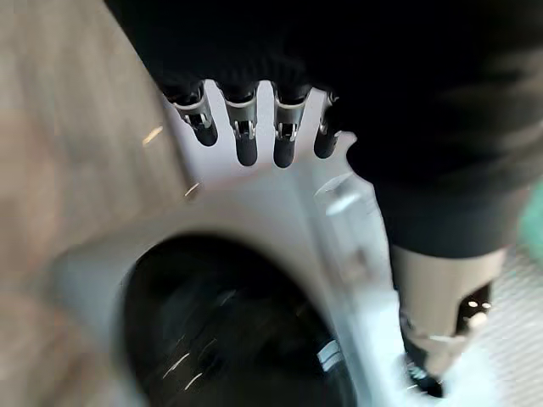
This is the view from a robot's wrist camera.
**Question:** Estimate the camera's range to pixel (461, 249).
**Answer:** 2.6 inches

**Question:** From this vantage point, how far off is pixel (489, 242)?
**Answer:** 2.5 inches

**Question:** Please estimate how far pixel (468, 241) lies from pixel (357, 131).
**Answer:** 1.5 inches

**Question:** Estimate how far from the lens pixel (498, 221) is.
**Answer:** 2.4 inches

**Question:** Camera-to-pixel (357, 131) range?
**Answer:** 2.6 inches

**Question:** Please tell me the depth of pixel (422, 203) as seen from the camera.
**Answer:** 2.5 inches

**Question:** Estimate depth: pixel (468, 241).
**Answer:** 2.5 inches

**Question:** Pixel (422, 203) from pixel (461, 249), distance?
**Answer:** 0.7 inches

